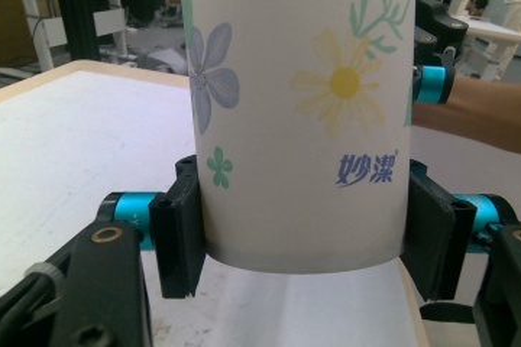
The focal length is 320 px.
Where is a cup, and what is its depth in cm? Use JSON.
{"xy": [303, 130], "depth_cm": 7.1}
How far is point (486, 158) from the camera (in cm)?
191.4
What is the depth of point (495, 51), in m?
2.461
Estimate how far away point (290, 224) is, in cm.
7.5
